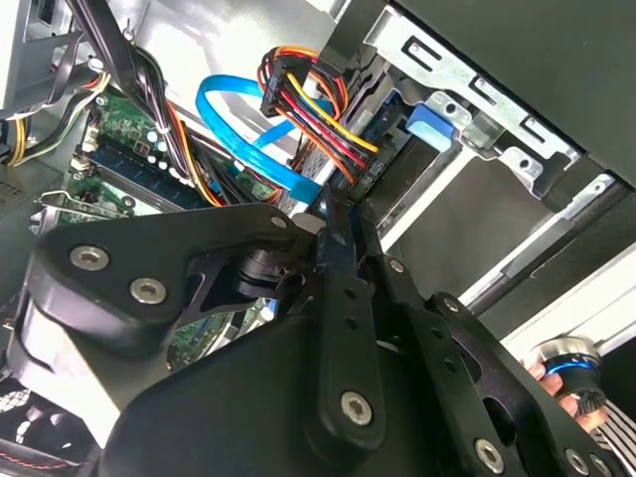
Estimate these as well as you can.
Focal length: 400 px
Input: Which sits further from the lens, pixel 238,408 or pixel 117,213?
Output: pixel 117,213
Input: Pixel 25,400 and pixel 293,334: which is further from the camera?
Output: pixel 25,400
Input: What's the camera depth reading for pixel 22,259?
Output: 34.2cm
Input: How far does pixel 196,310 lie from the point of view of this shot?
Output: 10.0cm
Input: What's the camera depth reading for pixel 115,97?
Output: 28.6cm
